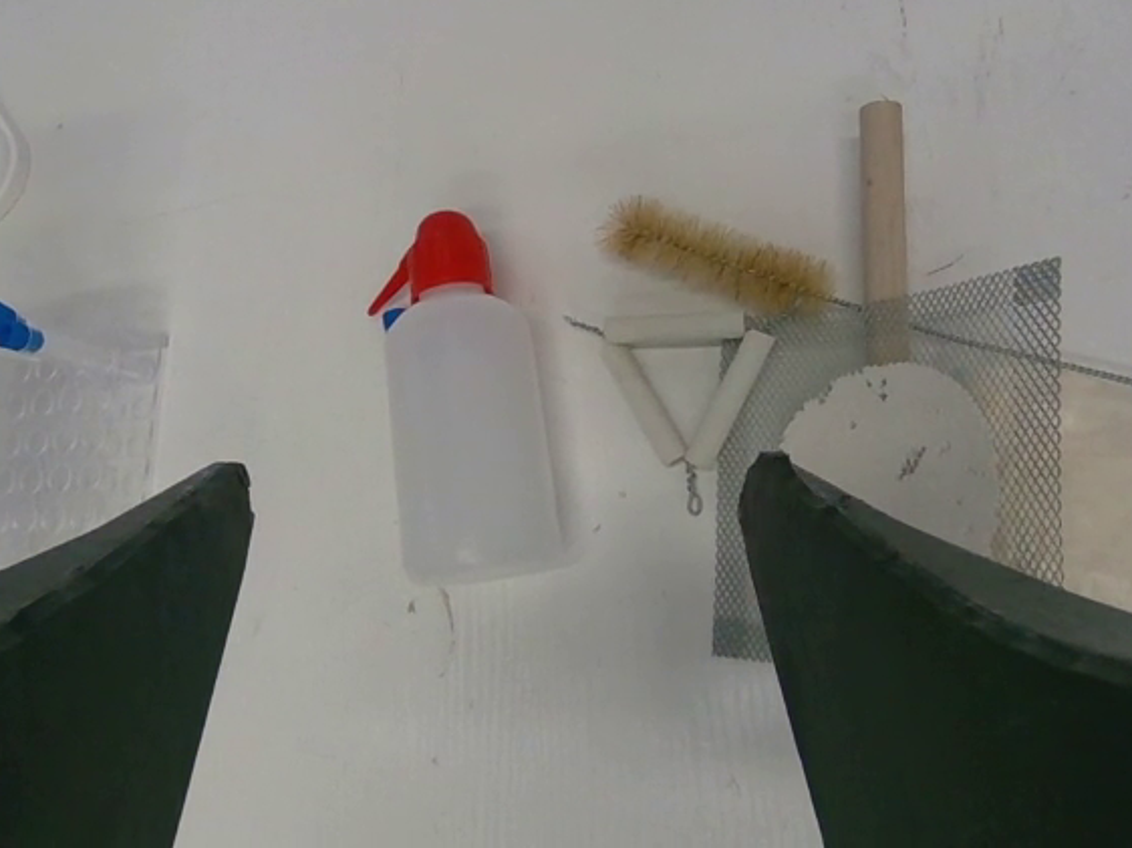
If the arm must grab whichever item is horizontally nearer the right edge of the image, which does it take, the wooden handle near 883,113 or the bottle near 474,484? The wooden handle
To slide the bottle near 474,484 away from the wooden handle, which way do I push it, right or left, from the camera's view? Left
